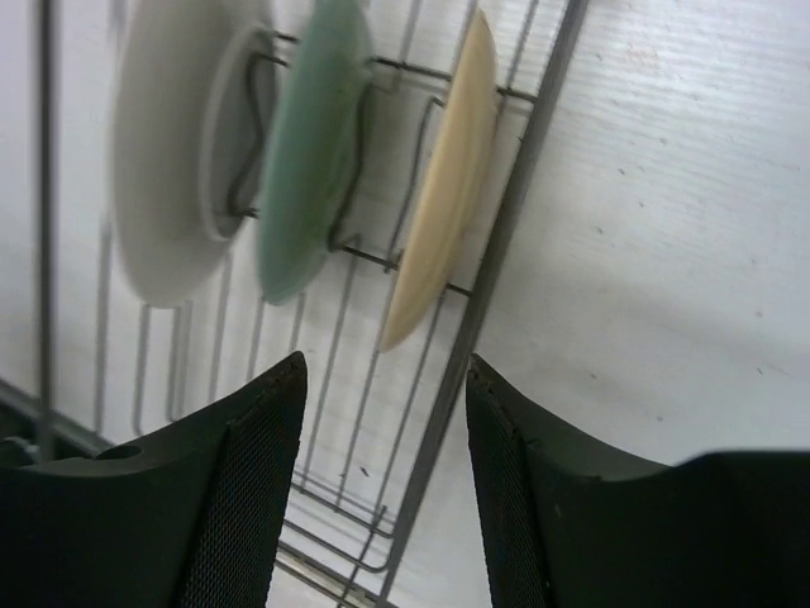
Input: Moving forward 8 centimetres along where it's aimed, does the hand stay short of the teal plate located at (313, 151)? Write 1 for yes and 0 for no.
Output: 1
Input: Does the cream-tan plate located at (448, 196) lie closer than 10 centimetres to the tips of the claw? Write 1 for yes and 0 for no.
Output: 1
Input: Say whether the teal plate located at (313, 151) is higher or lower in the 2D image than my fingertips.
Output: higher
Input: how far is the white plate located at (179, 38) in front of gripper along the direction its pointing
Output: 0.141 metres
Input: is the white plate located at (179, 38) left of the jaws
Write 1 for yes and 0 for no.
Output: 1
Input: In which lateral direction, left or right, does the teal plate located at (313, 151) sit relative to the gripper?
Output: left
